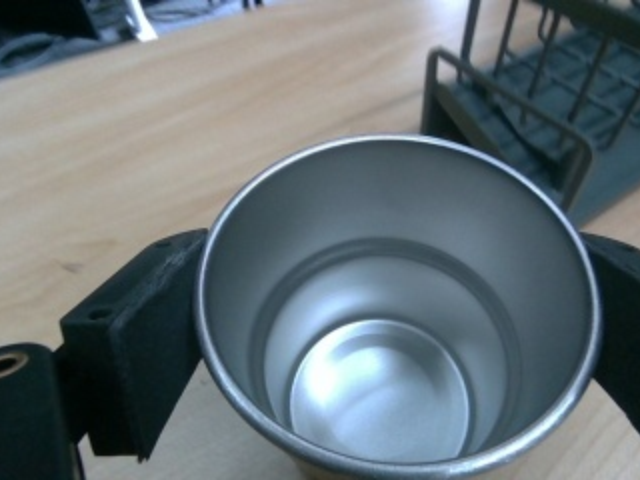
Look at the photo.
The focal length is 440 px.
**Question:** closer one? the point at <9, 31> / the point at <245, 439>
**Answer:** point at <245, 439>

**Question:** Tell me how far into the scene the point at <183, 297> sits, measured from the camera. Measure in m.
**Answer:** 0.083

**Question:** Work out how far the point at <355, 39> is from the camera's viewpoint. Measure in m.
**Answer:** 0.330

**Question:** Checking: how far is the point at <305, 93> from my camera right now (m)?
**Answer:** 0.289

